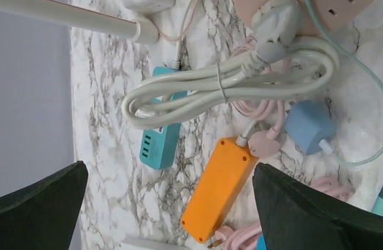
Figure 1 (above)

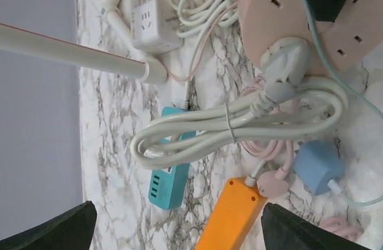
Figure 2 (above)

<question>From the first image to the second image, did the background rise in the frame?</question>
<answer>No</answer>
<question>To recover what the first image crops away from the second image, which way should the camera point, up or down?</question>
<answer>Up</answer>
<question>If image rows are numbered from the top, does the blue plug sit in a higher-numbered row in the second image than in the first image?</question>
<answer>Yes</answer>
